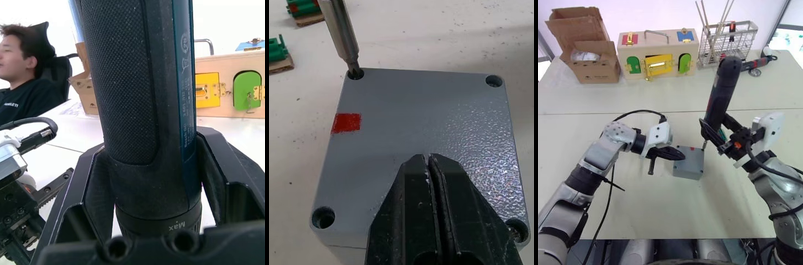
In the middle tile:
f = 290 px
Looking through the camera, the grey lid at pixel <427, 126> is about four inches away.
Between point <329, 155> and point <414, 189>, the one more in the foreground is point <414, 189>.
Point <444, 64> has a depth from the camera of nine inches.
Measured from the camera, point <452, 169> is three inches away.
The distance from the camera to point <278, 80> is eight inches.
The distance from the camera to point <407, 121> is five inches.
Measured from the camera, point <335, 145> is four inches away.
